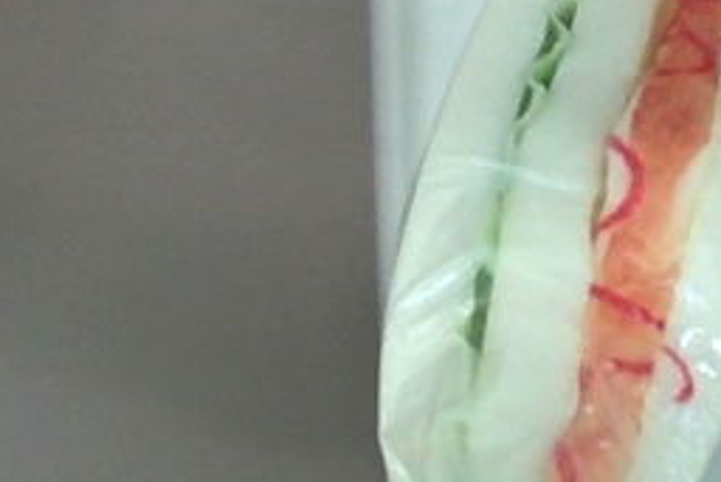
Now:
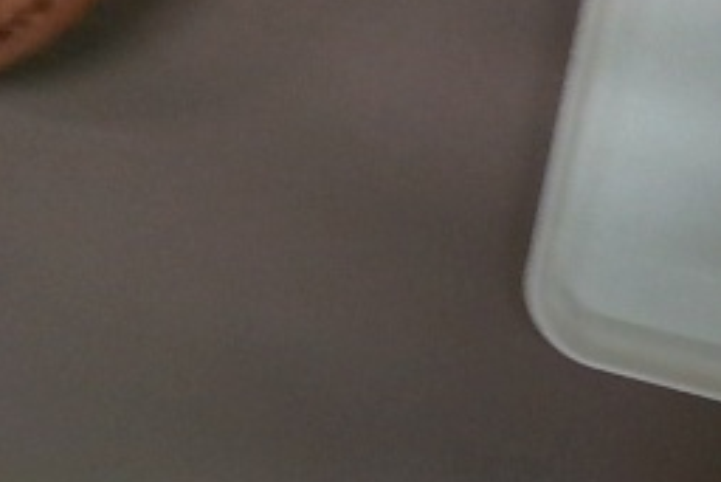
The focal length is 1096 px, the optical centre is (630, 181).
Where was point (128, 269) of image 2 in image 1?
out of view
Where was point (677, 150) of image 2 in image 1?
hidden
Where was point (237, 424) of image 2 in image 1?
out of view
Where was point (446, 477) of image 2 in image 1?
out of view
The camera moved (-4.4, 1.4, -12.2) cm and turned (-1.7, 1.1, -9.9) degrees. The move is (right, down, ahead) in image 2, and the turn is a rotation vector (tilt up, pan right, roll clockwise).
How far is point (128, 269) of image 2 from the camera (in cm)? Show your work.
Same point in image 1: out of view, so can't triangulate
Depth by eye ≈ 46.0 cm
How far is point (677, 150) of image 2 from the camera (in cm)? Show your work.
Same point in image 1: hidden, so can't triangulate
Depth by eye ≈ 40.6 cm
